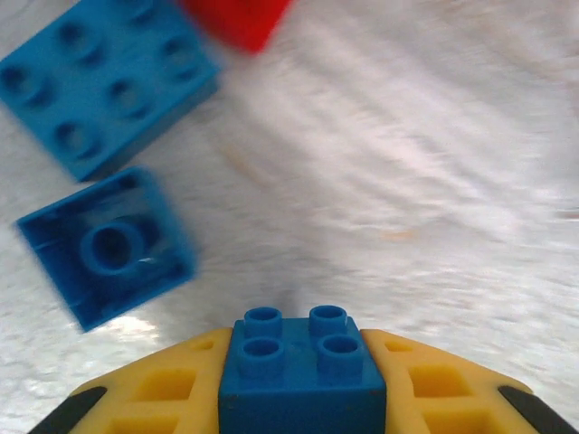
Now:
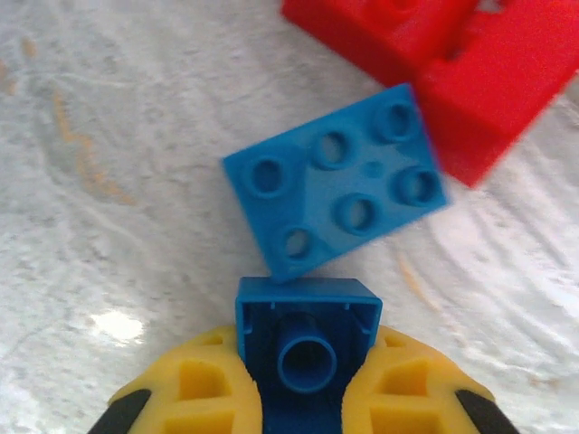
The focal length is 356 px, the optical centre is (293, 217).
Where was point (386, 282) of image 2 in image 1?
[215, 169]
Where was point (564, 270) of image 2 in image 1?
[391, 125]
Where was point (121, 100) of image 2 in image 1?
out of view
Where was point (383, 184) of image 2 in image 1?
[144, 67]
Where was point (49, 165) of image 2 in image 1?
out of view
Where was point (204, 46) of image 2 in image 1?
out of view
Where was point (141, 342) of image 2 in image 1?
out of view
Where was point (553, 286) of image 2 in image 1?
[385, 142]
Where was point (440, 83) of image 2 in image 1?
out of view
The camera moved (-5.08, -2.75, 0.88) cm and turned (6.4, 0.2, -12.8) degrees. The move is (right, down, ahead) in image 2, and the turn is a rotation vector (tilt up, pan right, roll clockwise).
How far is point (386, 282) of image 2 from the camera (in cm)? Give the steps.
In image 1: (215, 169)
Lens distortion: small
Corrected for the turn = (215, 169) rotated by (-6.4, -0.2, 12.8) degrees = (223, 193)
Shift in x = 223 − 386 = -163 px
Pixels from centre = 223 − 293 = -70 px
Depth = (focal length × move right − pixels from centre × move ahead) / shift = (356 × (-5.08) − (-70) × 0.88) / (-163) = (-1808.48 − (-61.6)) / (-163) = -1746.88 / (-163) = 10.7 cm
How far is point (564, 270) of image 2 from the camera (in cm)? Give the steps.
In image 1: (391, 125)
Lens distortion: small
Corrected for the turn = (391, 125) rotated by (-6.4, -0.2, 12.8) degrees = (401, 189)
Shift in x = 401 − 564 = -163 px
Pixels from centre = 401 − 293 = 108 px
Depth = (focal length × move right − pixels from centre × move ahead) / shift = (356 × (-5.08) − 108 × 0.88) / (-163) = (-1808.48 − 95.04) / (-163) = -1903.52 / (-163) = 11.7 cm
